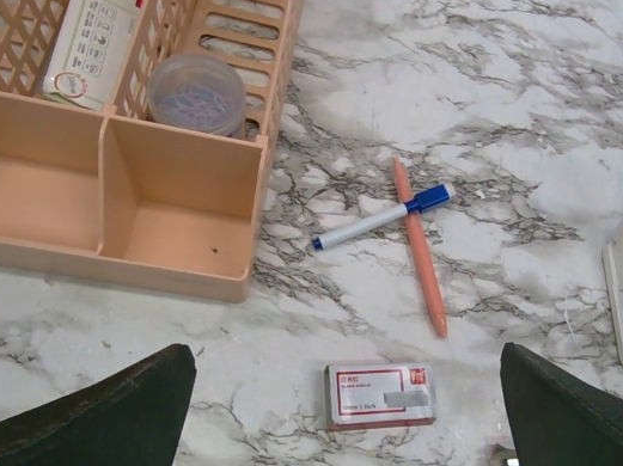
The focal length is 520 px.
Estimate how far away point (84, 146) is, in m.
0.293
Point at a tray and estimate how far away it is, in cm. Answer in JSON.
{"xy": [12, 179], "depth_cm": 30.8}
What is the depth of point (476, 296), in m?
0.379
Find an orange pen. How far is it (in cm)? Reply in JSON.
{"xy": [416, 237], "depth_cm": 37.4}
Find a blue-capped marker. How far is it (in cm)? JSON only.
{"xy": [427, 200], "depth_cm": 37.2}
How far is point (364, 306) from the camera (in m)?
0.358
